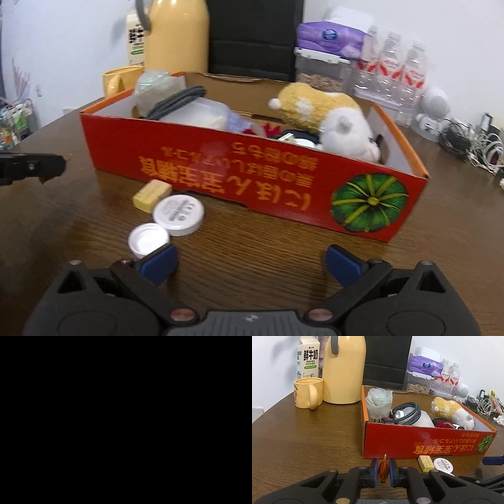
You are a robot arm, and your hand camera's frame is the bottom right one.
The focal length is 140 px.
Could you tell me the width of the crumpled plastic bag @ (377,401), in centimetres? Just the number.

5.1

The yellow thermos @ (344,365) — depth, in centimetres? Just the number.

35.9

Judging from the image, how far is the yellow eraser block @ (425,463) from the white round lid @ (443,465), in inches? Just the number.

1.5

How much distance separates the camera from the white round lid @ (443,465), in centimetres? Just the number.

22.6

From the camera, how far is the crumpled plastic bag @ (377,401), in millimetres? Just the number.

259

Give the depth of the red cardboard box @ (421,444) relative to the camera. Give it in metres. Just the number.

0.226

